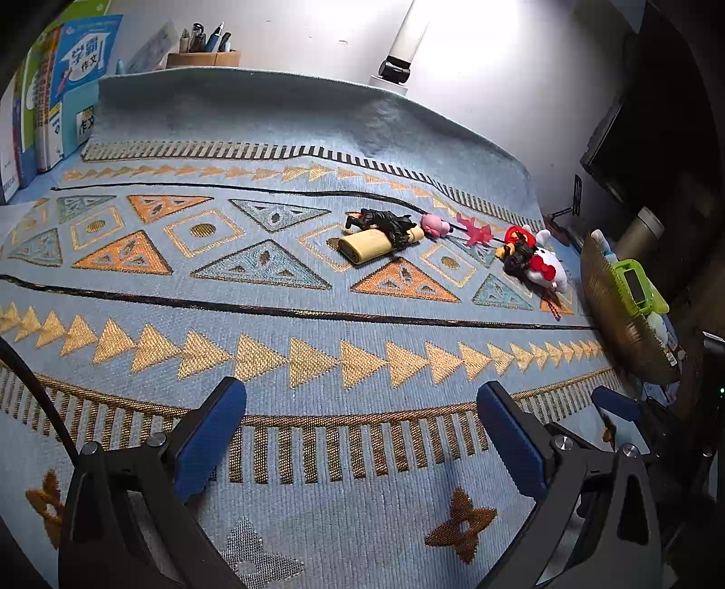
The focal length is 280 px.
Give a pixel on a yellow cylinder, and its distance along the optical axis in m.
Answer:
[369,244], 0.192 m

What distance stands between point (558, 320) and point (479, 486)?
0.689 feet

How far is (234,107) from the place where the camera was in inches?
8.72

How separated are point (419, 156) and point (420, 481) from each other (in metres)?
0.342

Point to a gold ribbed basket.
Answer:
[621, 317]

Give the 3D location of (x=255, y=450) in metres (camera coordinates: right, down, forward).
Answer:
(-0.043, 0.061, 0.098)

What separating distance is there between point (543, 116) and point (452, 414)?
50.6 cm

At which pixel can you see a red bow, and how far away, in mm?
[548, 271], 237 mm

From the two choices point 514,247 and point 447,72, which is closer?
point 514,247

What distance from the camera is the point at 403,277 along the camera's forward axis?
19.8 cm

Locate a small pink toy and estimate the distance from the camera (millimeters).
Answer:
[432, 224], 242 millimeters

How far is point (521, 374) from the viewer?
0.173 metres

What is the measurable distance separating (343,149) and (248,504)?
1.064ft

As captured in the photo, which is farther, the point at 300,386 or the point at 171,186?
the point at 171,186

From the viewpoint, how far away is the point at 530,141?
36.4 centimetres

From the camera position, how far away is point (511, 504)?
0.350 feet

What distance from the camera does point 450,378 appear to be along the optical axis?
0.152 metres

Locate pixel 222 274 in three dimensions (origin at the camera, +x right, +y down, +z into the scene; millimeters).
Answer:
(-80, -16, 149)

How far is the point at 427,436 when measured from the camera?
12.5cm

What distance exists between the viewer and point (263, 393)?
0.116 meters

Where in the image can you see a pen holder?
[204, 56]

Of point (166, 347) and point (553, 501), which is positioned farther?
point (166, 347)

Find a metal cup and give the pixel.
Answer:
(639, 231)
